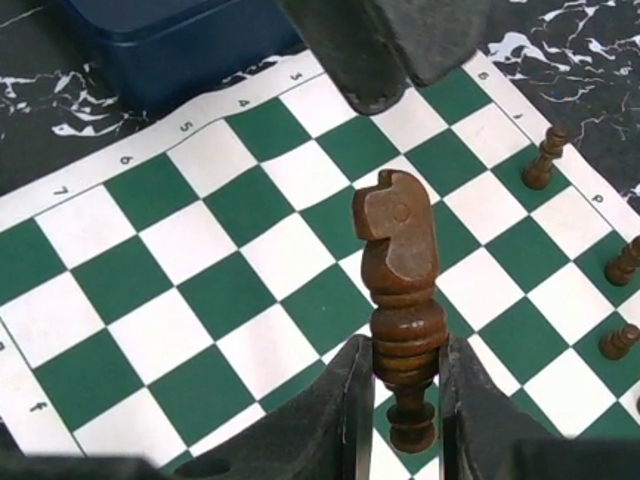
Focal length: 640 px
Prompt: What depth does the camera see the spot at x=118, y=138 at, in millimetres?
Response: Roughly 387 mm from the viewpoint.

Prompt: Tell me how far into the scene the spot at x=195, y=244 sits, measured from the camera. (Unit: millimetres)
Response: 354 mm, roughly.

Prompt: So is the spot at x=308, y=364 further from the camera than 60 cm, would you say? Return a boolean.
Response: false

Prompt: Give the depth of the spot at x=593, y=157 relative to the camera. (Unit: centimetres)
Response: I'd estimate 38.2 cm.

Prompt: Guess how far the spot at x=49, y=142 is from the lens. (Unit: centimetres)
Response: I'd say 38.5 cm.

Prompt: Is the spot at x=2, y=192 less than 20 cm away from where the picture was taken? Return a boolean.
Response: false

